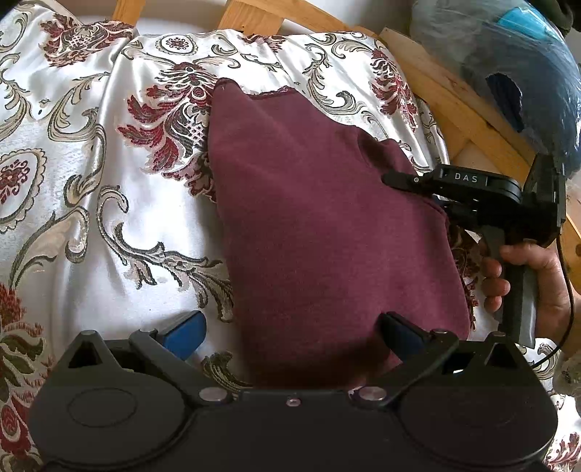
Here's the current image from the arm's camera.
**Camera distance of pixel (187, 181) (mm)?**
204

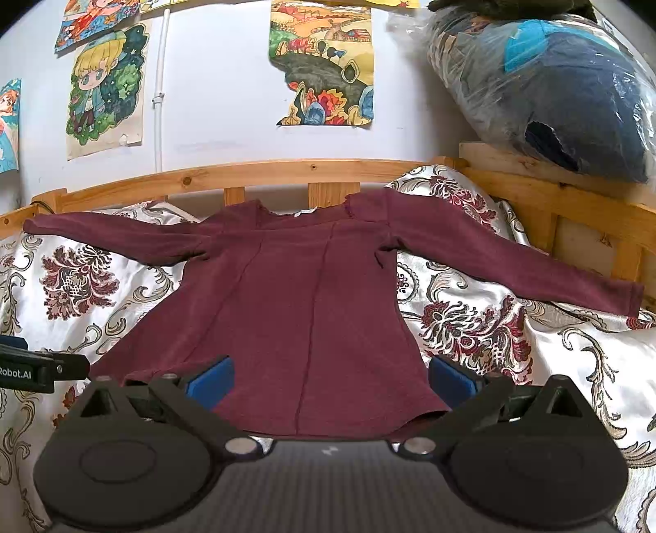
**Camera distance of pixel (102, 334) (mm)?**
349

